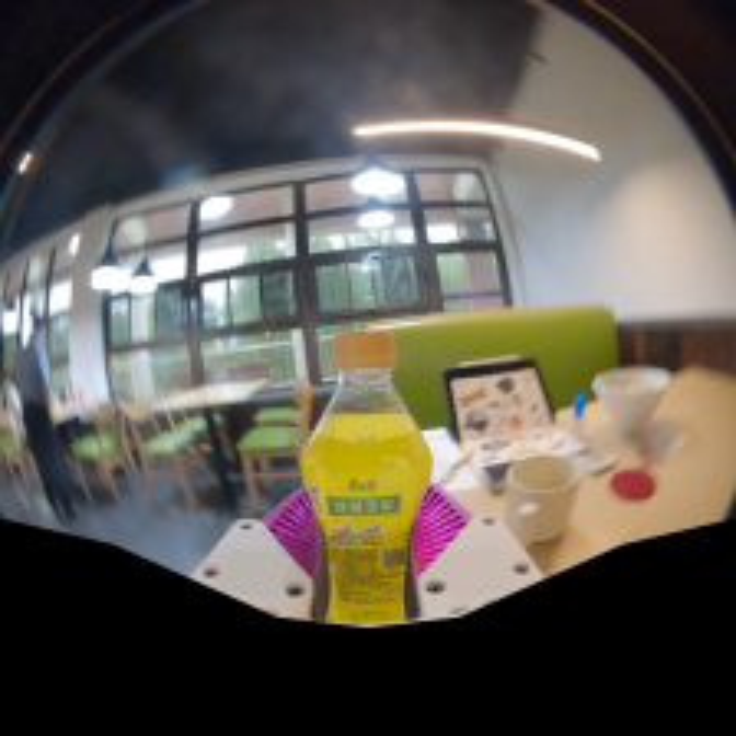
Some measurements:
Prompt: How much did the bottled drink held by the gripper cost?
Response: The photo doesn't show a price, so I can't tell what the drink cost.

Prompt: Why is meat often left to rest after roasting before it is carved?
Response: Resting helps the meat hold on to its juices when it is cut.

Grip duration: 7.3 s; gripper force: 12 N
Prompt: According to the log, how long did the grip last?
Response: The grip lasted 7.3 seconds.

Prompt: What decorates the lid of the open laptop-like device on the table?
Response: Assorted stickers or sticker-like pictures

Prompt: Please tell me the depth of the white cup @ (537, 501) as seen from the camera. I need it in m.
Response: 0.21 meters.

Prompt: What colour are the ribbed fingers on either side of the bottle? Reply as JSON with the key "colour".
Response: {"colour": "magenta"}

